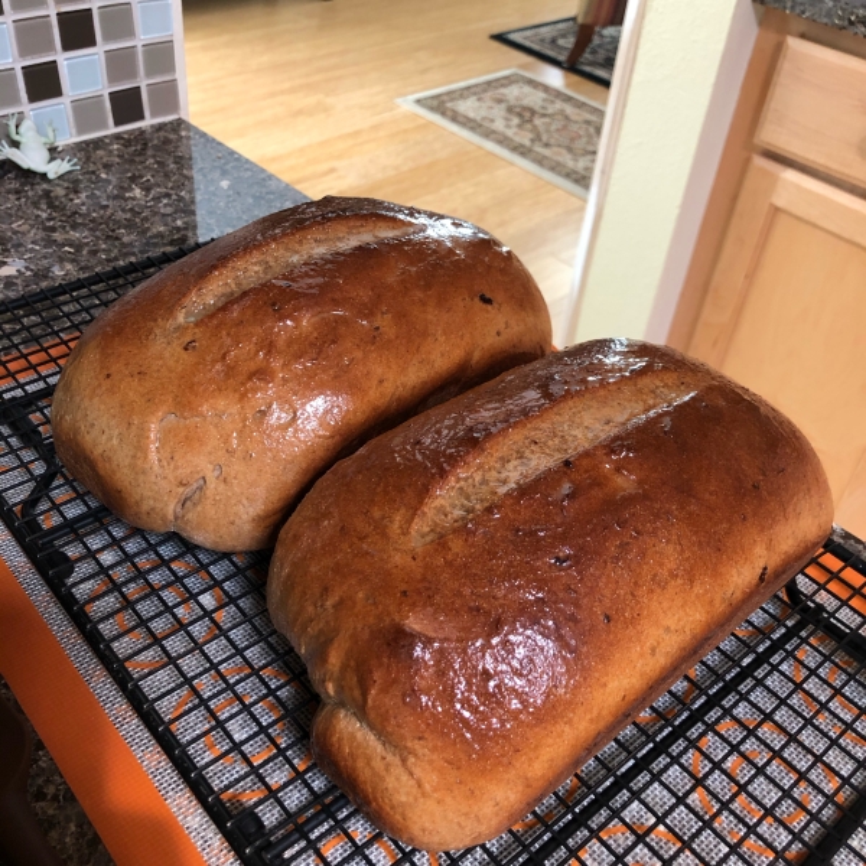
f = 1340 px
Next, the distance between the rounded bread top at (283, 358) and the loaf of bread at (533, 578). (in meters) approximately 0.134 meters
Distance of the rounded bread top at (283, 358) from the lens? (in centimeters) approximately 51.7 centimeters
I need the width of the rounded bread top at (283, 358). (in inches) approximately 3.8 inches
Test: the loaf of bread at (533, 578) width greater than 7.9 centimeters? yes
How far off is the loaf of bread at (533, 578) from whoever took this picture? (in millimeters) approximately 458 millimeters
